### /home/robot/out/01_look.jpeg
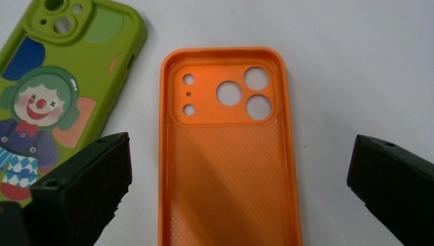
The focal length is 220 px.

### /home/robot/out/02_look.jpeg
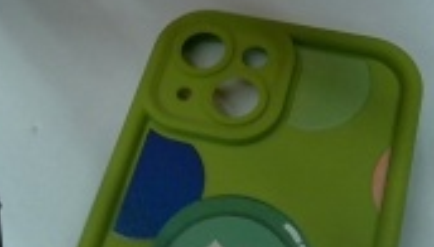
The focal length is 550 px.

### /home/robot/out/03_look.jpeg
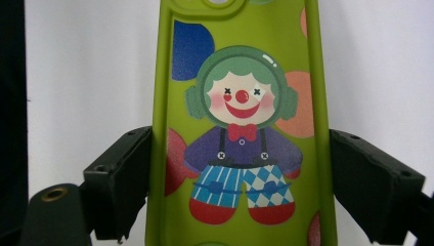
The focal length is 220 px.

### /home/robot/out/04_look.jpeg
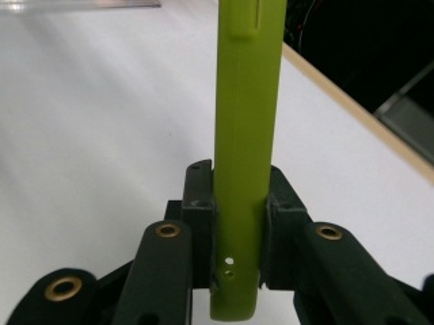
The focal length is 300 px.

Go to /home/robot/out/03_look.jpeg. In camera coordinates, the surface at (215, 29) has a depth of 0.091 m.
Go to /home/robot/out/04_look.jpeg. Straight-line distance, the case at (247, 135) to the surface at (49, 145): 0.145 m.
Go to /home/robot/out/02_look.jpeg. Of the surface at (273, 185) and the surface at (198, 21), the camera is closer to the surface at (273, 185).
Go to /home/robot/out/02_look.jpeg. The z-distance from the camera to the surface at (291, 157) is 0.141 m.
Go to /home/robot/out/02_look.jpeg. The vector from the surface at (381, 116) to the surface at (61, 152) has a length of 0.091 m.
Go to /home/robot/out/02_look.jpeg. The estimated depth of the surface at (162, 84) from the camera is 0.154 m.
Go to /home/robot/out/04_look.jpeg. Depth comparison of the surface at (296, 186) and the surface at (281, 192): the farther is the surface at (296, 186).
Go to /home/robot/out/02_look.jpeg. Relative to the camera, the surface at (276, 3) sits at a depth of 0.177 m.
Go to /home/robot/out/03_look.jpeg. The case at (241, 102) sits 0.087 m from the camera.
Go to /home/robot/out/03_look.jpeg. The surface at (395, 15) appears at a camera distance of 0.212 m.
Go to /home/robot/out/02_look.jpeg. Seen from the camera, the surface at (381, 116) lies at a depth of 0.143 m.
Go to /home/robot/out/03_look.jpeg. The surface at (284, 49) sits 0.090 m from the camera.
